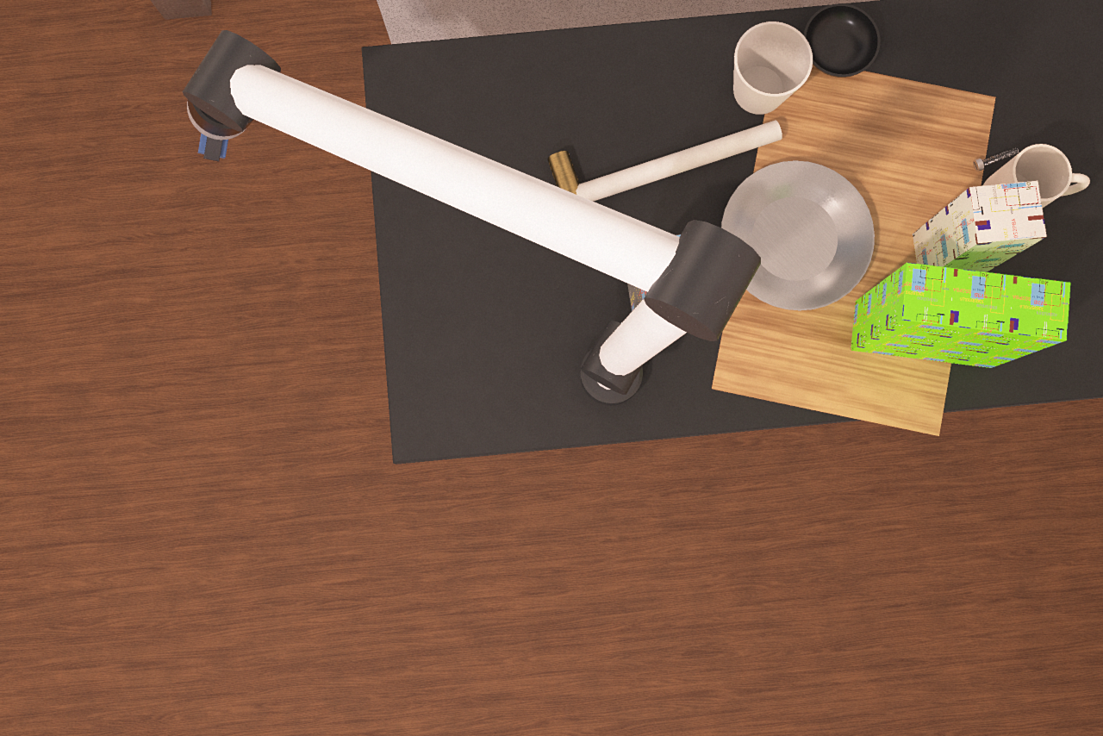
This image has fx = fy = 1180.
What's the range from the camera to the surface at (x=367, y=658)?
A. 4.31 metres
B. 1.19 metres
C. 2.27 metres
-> C
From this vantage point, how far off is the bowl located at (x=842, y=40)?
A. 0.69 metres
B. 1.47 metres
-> B
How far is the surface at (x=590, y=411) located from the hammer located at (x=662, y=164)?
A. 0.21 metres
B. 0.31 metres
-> B
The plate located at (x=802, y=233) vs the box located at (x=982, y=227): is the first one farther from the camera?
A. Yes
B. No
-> A
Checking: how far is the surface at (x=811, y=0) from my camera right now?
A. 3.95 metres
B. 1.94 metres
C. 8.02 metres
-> B
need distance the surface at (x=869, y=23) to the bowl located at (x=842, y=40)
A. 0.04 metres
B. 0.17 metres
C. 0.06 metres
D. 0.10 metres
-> A
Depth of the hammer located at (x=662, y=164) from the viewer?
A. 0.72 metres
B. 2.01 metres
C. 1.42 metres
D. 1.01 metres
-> C
